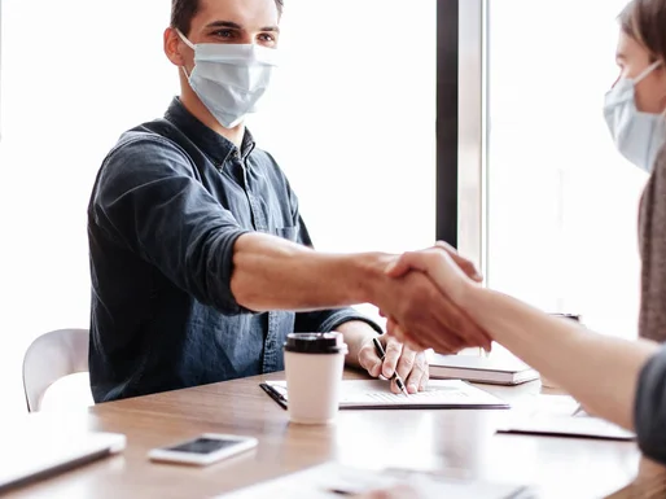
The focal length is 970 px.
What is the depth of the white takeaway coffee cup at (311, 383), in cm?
138.1
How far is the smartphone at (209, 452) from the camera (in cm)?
116.4
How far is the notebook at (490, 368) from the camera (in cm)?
189.5
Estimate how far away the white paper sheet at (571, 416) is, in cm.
141.8
